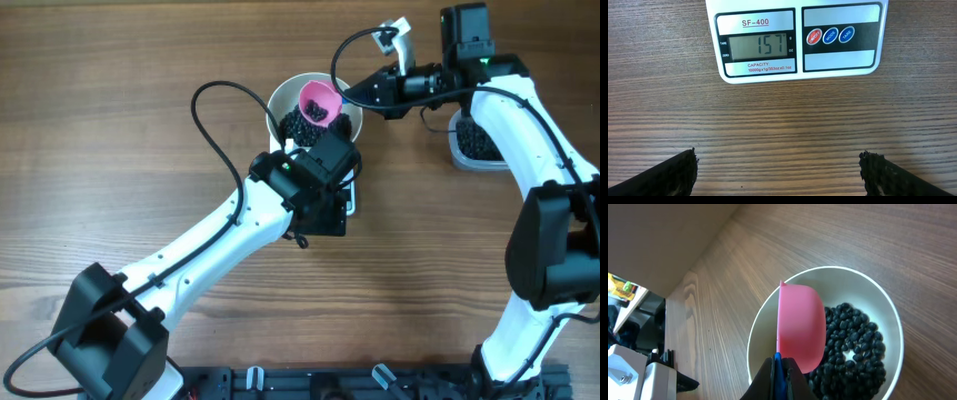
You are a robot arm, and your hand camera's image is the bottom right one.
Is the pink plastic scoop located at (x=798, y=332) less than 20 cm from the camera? Yes.
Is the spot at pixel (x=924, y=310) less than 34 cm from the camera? Yes.
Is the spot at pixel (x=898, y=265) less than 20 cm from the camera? No.
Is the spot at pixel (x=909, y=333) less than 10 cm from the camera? No.
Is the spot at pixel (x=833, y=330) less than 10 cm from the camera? No.
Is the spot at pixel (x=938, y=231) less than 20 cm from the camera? No.
